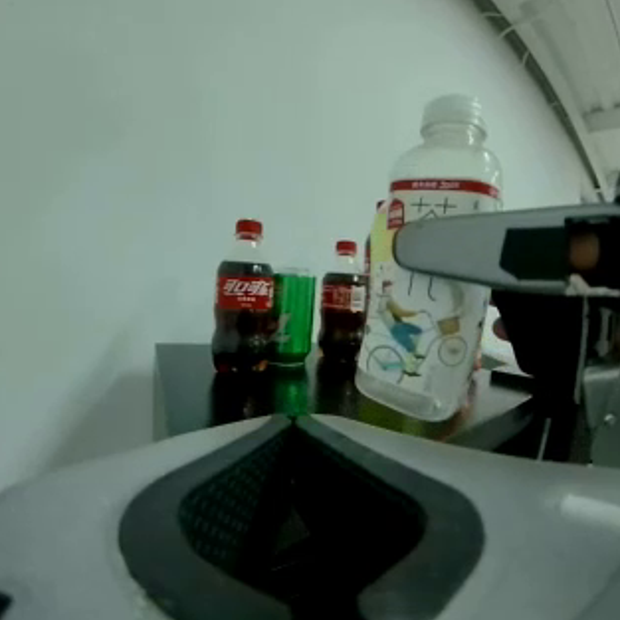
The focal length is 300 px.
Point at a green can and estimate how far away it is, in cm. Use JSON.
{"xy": [294, 286], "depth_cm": 35.2}
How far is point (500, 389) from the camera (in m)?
0.26
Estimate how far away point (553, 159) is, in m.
1.74
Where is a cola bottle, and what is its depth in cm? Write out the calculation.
Location: (244, 276)
Opposite edges: (217, 295), (272, 298)
Size in pixels = sqrt((272 - 217)**2 + (298 - 295)**2) = 55 px
True size ~ 5.7 cm
Depth = focal length * true size / size in pixels = 300 * 5.7 / 55 = 31.1 cm
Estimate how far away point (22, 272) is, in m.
0.35
